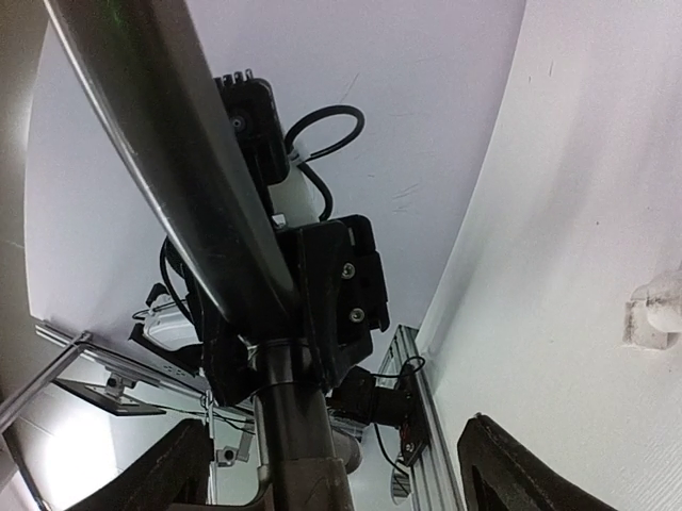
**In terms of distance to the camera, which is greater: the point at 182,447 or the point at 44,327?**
the point at 44,327

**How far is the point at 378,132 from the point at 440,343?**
approximately 372 mm

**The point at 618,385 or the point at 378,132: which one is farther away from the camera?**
the point at 378,132

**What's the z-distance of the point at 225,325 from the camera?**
approximately 117 mm

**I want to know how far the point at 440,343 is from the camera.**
approximately 576 mm

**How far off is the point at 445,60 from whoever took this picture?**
approximately 563 mm

